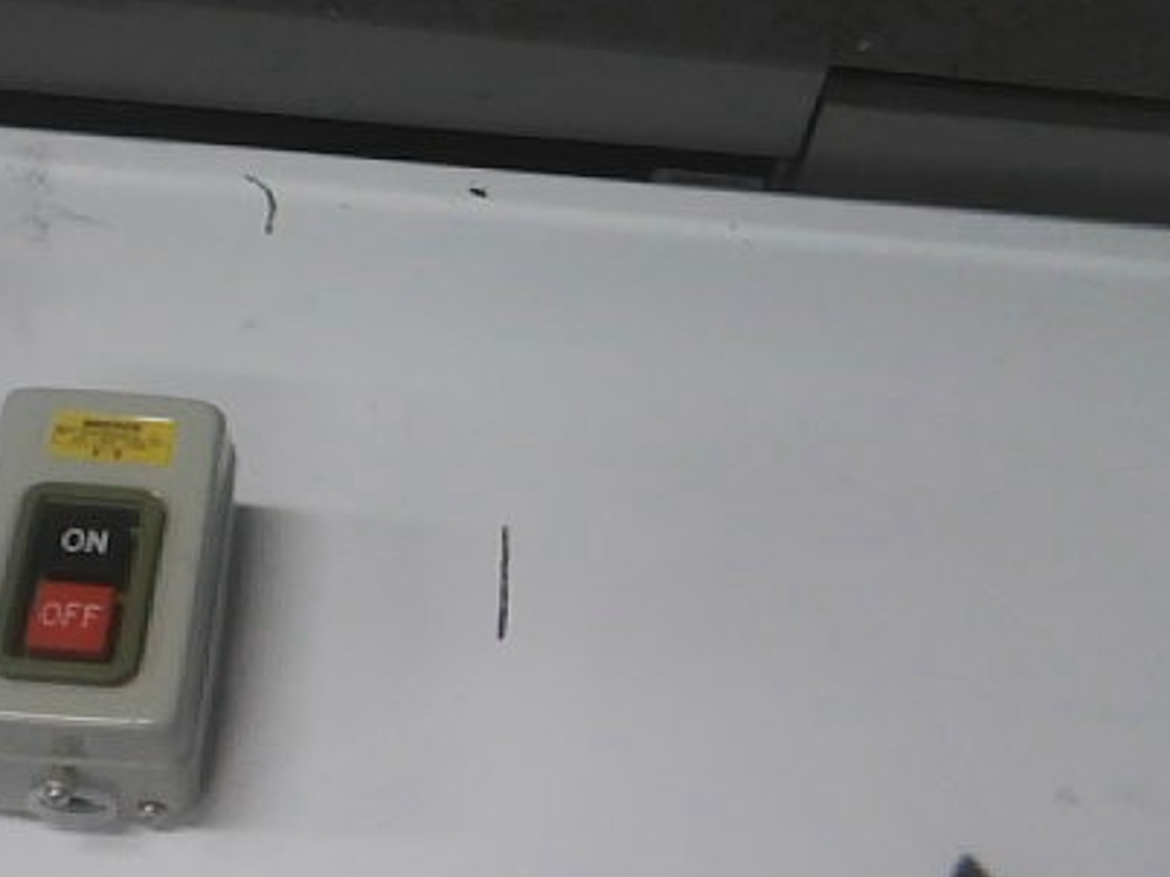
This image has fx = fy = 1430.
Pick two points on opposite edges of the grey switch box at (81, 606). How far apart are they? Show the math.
True size ≈ 10.6 cm
Edges: (56, 824), (107, 394)
Size in pixels = √((107 − 56)² + (824 − 394)²) = 433 px
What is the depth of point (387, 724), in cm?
37.1
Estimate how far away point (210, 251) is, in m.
0.454
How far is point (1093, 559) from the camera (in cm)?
41.5
